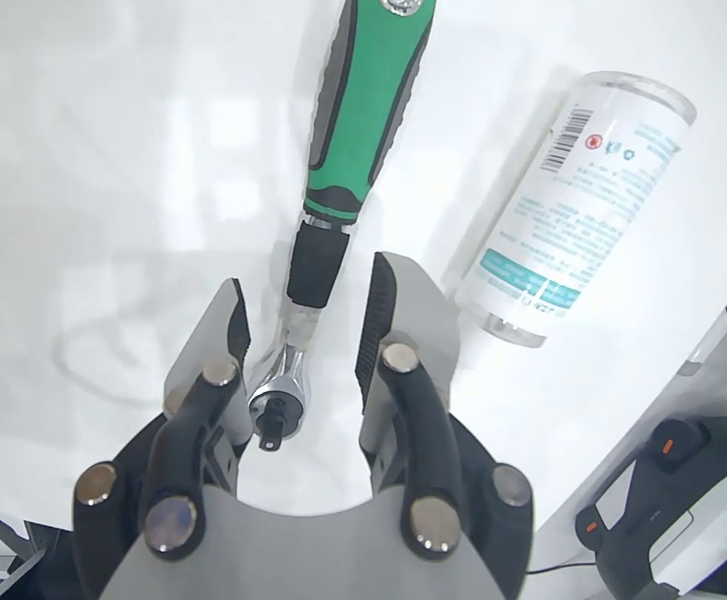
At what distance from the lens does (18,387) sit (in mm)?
167

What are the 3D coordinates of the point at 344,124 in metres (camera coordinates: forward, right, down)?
(0.110, -0.006, -0.056)

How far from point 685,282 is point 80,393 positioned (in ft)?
1.027

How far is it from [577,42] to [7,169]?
22.7 cm

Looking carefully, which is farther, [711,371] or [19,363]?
[711,371]

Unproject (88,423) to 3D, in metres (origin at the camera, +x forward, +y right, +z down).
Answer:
(0.182, -0.148, 0.068)

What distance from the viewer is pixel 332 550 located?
0.189ft

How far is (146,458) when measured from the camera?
0.073m

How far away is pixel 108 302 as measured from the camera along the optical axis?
151 mm

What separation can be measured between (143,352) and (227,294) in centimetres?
8.7

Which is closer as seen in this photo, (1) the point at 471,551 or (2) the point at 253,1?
(1) the point at 471,551

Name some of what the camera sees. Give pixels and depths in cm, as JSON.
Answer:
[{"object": "white printed label", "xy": [582, 202], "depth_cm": 12.0}]

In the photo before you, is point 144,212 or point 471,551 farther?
point 144,212

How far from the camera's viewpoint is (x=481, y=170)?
146 mm

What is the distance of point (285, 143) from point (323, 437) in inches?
6.11

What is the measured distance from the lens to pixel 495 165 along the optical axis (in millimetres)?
145

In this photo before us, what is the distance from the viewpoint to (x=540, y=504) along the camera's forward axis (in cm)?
25.8

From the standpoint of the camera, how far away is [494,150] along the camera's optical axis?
14.2cm
